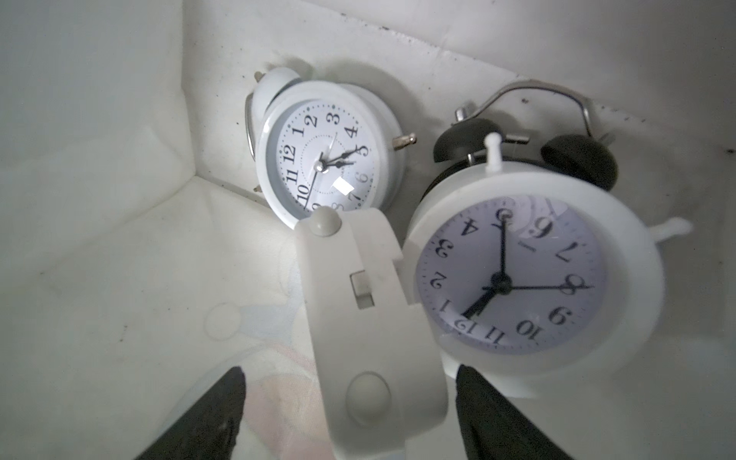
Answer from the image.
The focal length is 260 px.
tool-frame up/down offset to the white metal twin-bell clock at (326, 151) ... up 61 millimetres
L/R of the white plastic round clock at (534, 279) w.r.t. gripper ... right
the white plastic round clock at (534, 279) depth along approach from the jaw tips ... 26 millimetres
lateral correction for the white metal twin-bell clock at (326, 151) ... left
